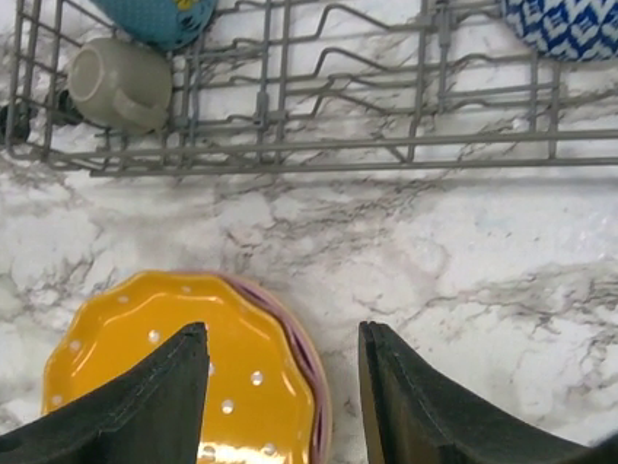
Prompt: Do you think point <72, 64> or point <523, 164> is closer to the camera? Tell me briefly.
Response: I'd say point <523, 164>.

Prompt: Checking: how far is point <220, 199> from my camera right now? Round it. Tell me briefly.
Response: It's about 44 cm away.

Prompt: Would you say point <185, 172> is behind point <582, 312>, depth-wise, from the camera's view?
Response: Yep.

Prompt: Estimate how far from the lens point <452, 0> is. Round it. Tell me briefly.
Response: Close to 39 cm.

